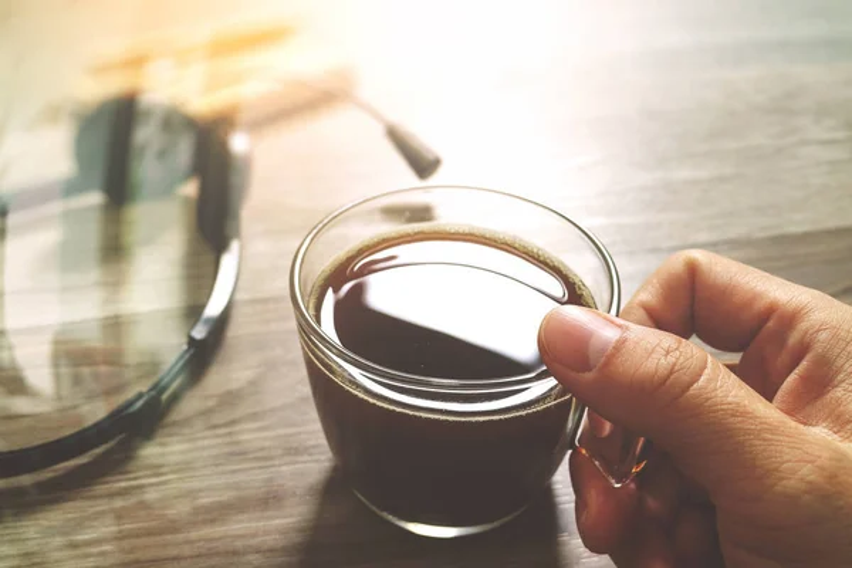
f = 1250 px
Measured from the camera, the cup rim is 28.4 cm away.
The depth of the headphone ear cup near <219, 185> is 44.6 cm.
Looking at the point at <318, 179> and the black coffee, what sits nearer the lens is the black coffee.
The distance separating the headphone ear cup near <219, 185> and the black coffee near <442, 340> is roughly 15.3 cm.
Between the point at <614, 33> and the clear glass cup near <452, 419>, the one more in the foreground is the clear glass cup near <452, 419>.
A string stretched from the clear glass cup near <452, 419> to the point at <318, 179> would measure 18.5 cm.
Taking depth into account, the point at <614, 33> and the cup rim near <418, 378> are 33.8 cm apart.
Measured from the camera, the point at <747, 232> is 43.7 cm away.
